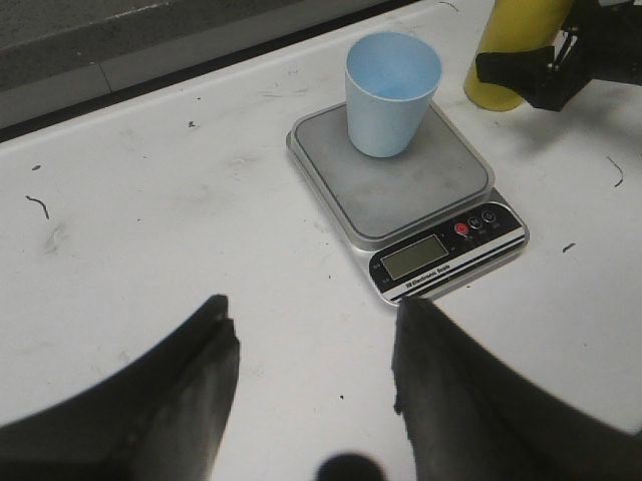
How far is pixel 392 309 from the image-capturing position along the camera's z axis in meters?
0.398

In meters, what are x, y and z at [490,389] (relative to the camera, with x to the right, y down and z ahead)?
(0.026, 0.027, 0.078)

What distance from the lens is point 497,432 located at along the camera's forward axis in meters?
0.071

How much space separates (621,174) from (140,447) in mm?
525

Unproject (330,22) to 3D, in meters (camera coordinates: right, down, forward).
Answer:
(0.010, -0.231, 0.584)

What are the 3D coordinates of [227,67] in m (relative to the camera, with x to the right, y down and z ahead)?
(-0.103, -0.165, 0.540)

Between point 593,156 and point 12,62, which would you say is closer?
point 12,62

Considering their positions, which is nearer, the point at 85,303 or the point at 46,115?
the point at 85,303

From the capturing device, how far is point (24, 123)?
48.6cm

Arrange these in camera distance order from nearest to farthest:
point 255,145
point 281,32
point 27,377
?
point 27,377, point 255,145, point 281,32

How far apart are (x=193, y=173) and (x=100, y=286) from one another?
0.129 meters

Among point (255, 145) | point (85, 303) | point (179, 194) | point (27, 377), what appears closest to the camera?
point (27, 377)

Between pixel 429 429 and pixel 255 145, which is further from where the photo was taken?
pixel 255 145

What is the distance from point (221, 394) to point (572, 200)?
441 mm

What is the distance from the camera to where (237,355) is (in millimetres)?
121

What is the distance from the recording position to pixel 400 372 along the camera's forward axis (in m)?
0.117

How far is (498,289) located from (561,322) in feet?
0.176

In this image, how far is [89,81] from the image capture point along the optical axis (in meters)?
0.482

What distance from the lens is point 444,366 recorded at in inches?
3.55

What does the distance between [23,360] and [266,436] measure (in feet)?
0.624

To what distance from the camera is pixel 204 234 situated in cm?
43.0

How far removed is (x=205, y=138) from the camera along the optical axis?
487 mm

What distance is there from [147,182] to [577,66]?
14.97 inches
